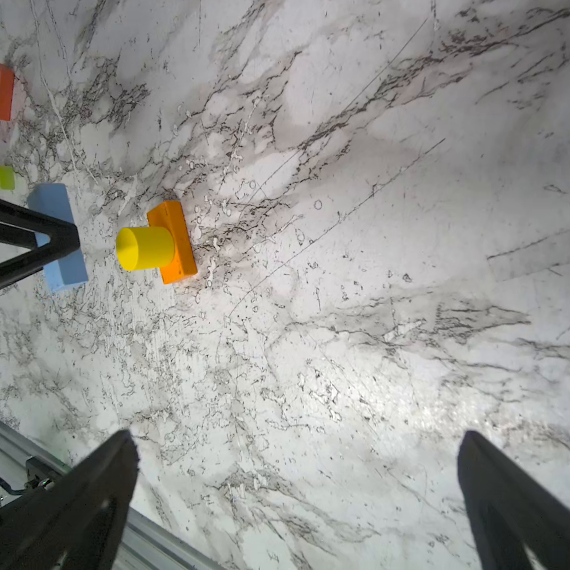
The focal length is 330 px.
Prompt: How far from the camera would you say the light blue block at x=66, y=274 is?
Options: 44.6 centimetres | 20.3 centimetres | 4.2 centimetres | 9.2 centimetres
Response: 20.3 centimetres

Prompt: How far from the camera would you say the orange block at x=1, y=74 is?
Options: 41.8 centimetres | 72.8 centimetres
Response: 41.8 centimetres

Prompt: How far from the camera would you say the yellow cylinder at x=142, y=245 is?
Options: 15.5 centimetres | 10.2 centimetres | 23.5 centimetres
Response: 23.5 centimetres

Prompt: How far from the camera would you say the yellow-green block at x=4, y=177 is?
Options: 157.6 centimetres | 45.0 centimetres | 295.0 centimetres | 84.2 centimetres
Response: 45.0 centimetres

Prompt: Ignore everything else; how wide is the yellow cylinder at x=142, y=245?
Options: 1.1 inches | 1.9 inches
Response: 1.1 inches

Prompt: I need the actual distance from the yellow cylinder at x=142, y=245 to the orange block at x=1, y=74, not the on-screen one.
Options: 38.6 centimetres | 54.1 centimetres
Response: 38.6 centimetres

